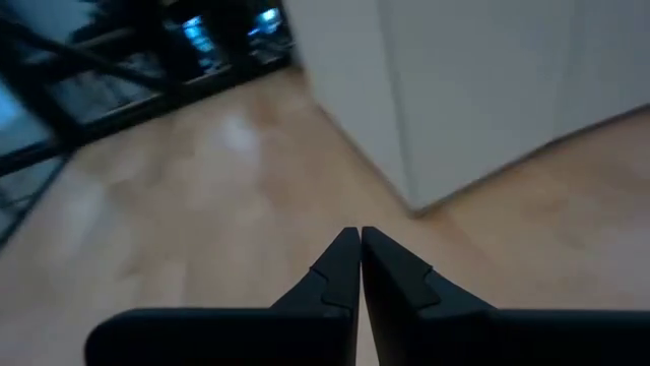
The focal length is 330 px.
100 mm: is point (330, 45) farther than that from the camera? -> Yes.
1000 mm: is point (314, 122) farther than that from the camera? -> No.
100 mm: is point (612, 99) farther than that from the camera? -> Yes.
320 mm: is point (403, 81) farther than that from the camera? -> No.
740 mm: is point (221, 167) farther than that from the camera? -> No.
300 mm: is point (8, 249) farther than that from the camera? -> Yes.
